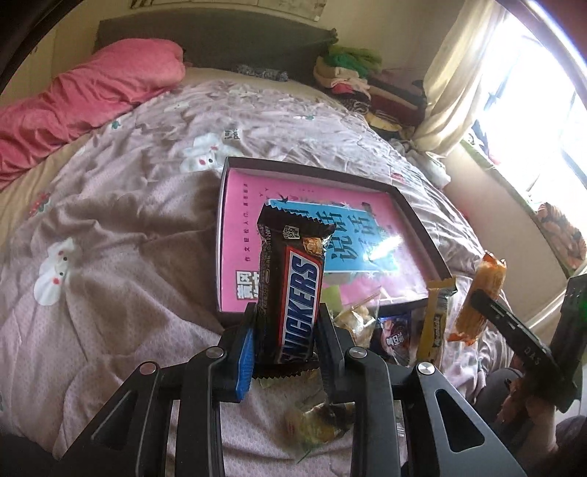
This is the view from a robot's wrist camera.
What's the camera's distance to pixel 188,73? 39.8 inches
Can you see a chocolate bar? Yes
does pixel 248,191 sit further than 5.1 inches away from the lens Yes
